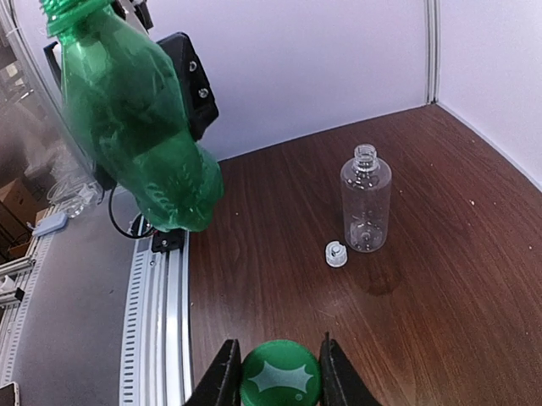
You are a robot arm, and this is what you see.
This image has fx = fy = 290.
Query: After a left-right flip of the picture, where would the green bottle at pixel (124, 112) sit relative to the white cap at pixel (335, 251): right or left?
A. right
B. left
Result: A. right
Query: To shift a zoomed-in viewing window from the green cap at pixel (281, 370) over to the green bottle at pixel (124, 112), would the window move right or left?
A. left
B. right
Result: A. left
